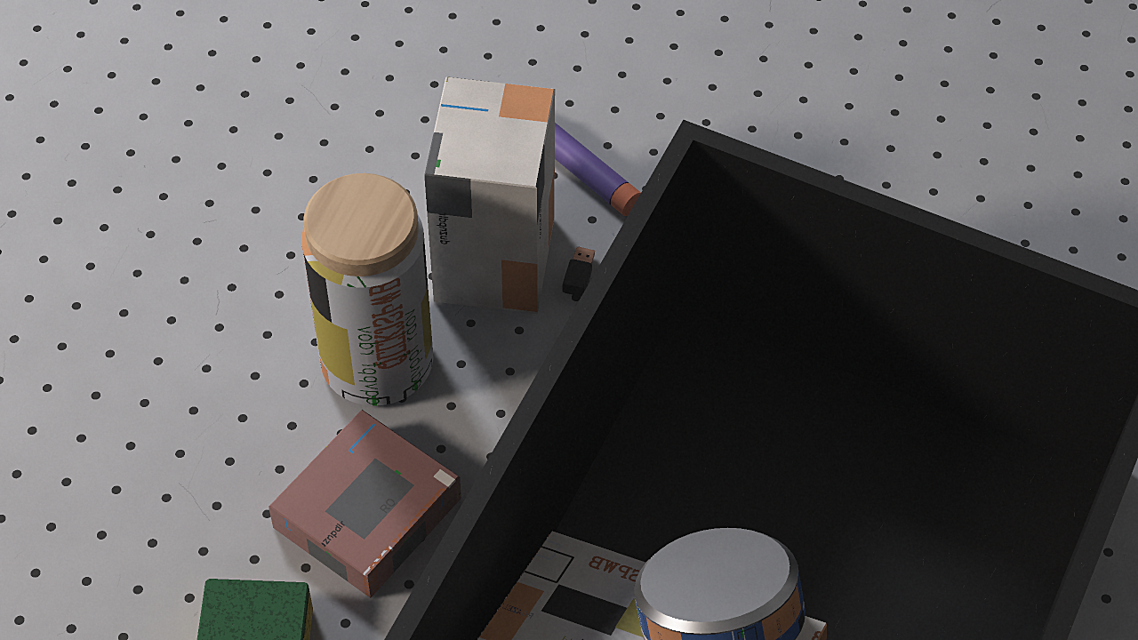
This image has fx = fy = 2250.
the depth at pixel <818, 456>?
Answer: Roughly 1.35 m from the viewpoint.
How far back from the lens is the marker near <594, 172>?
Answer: Somewhere near 1.44 m.
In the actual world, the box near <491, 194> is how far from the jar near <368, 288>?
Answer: They're about 0.10 m apart.
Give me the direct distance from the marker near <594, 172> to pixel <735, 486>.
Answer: I'd say 0.24 m.
